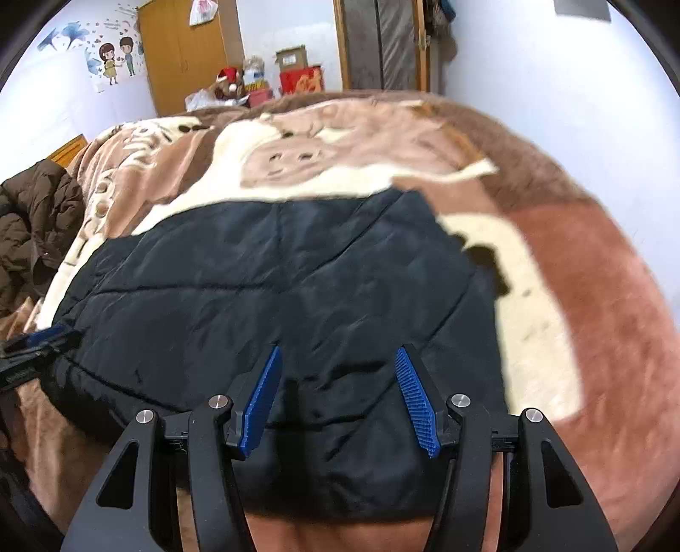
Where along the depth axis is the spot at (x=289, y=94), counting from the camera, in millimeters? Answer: Roughly 1980 mm from the viewpoint.
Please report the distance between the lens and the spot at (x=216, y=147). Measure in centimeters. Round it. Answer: It's roughly 57 cm from the lens.
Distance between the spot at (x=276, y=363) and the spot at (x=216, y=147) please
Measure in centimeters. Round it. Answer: ~67 cm
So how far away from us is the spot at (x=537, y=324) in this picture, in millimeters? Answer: Approximately 191 mm.
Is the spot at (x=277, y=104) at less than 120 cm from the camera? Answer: Yes.
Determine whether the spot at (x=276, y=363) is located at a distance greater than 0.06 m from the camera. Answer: Yes.
